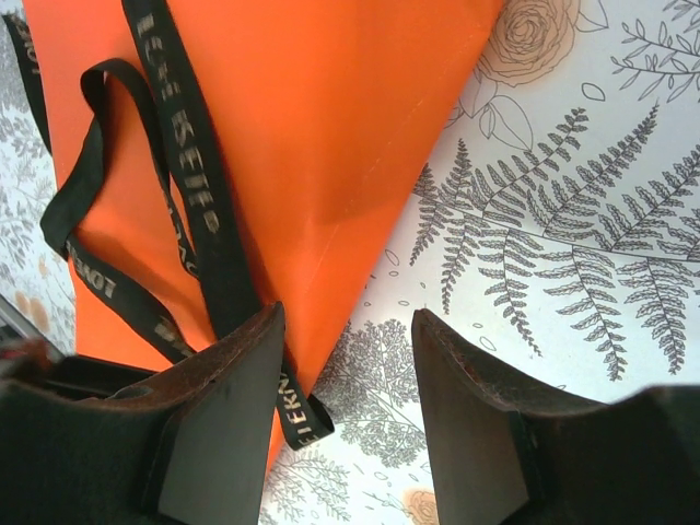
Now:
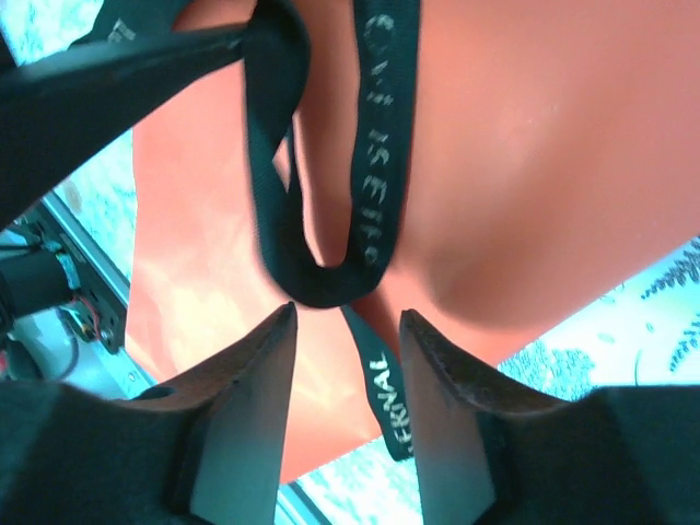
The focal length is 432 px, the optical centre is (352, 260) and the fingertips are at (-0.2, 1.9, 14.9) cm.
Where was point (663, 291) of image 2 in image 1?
[419, 256]
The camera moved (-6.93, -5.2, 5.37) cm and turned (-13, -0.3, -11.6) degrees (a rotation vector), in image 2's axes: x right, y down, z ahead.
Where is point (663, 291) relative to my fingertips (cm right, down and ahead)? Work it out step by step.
Match in image 1: (419, 256)
Lens distortion: small
Without the rotation = (419, 256) rotated by (13, 0.3, 11.6) degrees = (433, 171)
Parallax in x = 433 - 663 = -230 px
Pixels from centre = 433 - 352 = 81 px
Depth = (focal length * move right - pixels from centre * move ahead) / parallax = (432 * (-6.93) - 81 * 5.37) / (-230) = (-2993.76 - 434.97) / (-230) = -3428.73 / (-230) = 14.9 cm
Right of the camera: about 10.9 cm
Down from the camera: about 1.1 cm
From the fingertips = (right, down, depth) - fingertips = (10.9, 1.1, 14.9) - (-0.2, 1.9, 14.9) = (11.1, -0.8, 0.0) cm
Between the fingers? no
